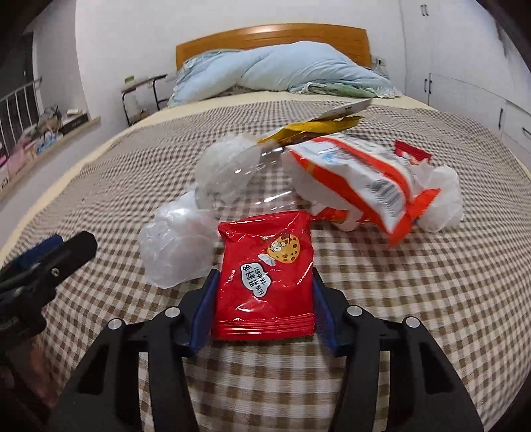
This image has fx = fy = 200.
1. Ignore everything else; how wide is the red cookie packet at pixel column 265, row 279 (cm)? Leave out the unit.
5.2
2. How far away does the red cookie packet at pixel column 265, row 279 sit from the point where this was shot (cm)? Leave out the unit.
11.0
